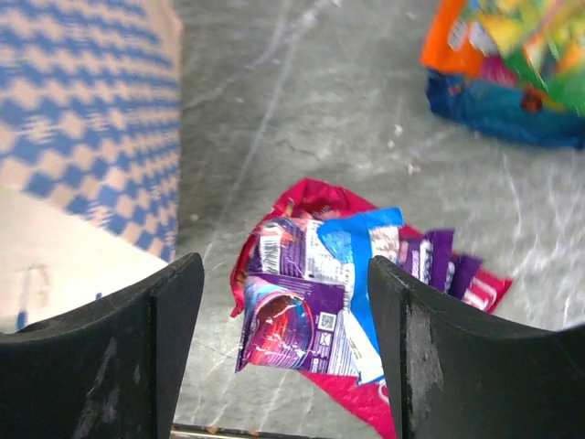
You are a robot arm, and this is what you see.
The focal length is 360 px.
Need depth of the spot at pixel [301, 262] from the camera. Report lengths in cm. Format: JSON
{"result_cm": 27.9}

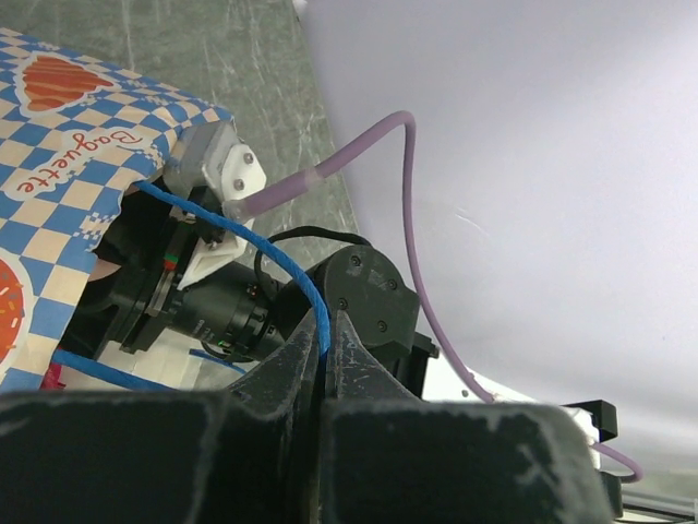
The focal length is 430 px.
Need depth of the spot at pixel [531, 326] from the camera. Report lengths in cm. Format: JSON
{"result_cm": 78.8}

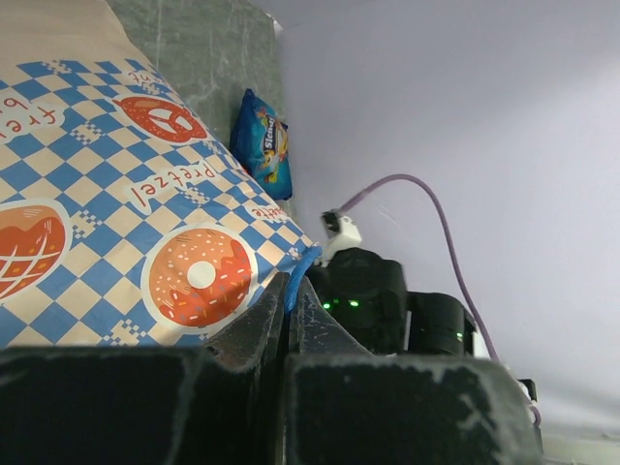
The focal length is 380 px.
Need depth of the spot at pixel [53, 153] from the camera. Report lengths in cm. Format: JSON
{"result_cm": 16.0}

